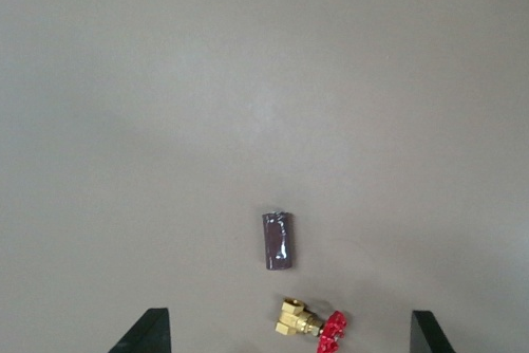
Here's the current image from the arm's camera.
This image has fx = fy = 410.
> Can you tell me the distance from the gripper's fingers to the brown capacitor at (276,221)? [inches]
11.4 in.
